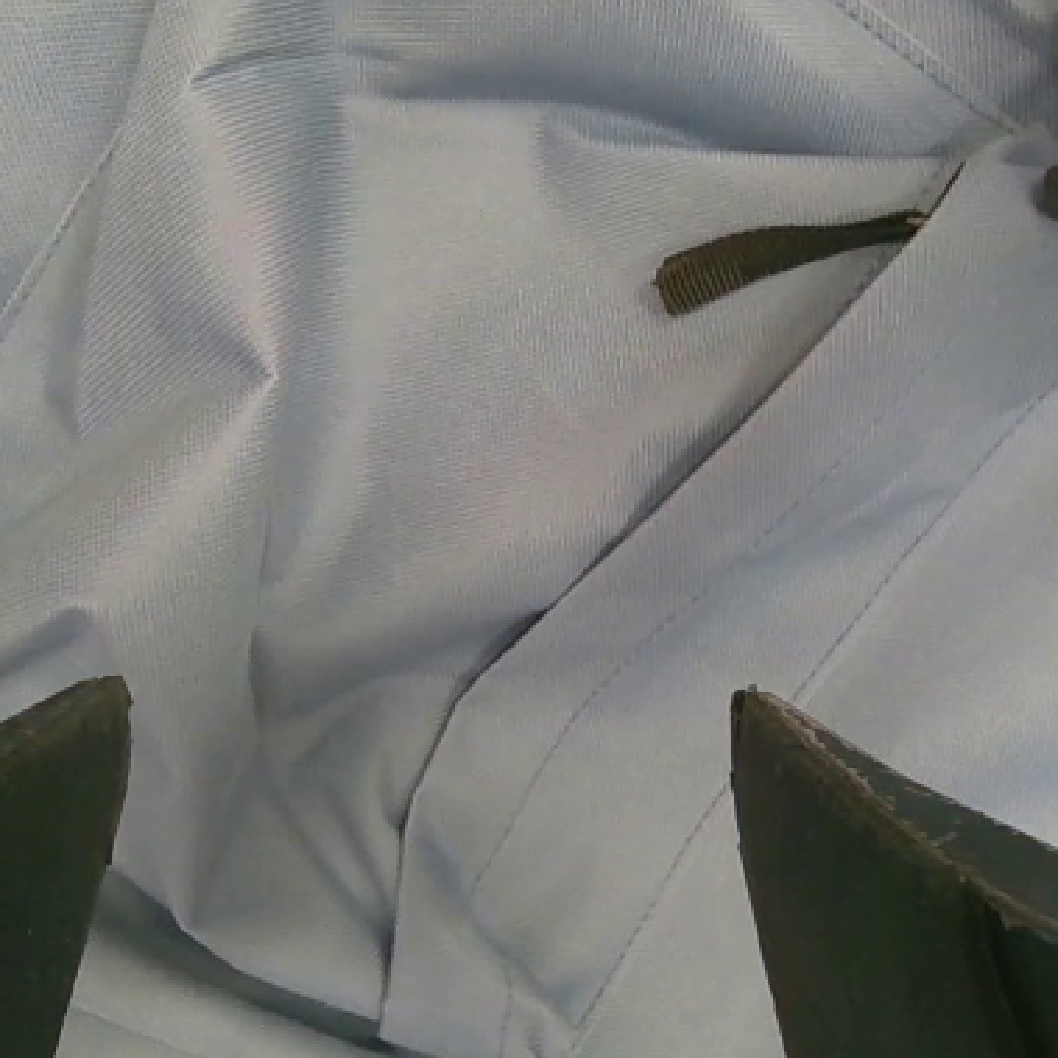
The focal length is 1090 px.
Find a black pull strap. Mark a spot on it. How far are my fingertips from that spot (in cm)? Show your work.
Where the fingertips would meet: at (426, 719), depth ≈ 14.8 cm
Black pull strap: at (696, 277), depth ≈ 19.8 cm
Ahead = object depth - fingertip depth = 19.8 - 14.8 = 5.0 cm
Right of the fingertips ≈ 4.6 cm
Down from the fingertips ≈ -7.2 cm
Total distance = √(ahead² + right² + down²) = √(5.0² + 4.6² + (-7.2)²) = 9.9 cm
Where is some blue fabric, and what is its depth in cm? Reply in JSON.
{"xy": [129, 286], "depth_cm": 18.8}
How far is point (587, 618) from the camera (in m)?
0.218
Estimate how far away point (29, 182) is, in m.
0.197
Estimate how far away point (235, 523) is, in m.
0.189
